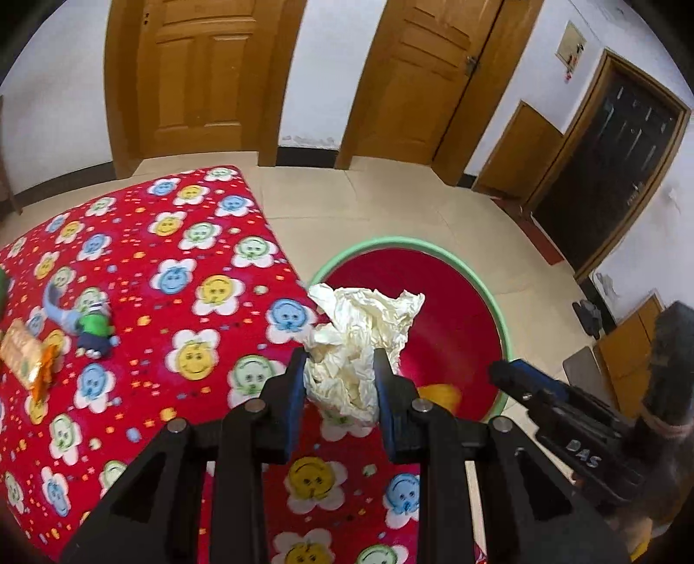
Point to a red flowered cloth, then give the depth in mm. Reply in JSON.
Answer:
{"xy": [143, 312], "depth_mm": 158}

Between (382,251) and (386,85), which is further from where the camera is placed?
(386,85)

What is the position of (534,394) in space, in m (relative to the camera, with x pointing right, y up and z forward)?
(0.112, -0.063, 0.119)

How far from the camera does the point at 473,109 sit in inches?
55.18

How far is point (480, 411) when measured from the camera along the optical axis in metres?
0.228

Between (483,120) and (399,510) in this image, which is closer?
(399,510)

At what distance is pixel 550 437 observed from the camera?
0.270 ft

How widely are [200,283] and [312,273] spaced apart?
0.789 m

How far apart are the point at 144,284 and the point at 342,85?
1.362 meters

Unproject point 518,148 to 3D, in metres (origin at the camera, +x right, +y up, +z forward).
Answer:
(1.362, 1.086, 1.548)

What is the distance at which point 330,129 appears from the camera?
1274 mm

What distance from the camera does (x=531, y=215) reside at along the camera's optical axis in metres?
2.013

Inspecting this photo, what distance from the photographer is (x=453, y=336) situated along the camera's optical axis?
35.6 centimetres

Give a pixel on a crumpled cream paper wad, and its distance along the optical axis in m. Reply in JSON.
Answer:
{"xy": [360, 343], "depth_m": 0.110}

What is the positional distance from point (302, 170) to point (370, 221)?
51.7 centimetres

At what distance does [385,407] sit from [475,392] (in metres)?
0.260

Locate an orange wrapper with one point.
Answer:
[25, 359]

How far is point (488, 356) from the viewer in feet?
0.922

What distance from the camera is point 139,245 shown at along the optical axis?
193mm

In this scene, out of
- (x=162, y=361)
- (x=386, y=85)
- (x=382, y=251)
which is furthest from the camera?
(x=386, y=85)
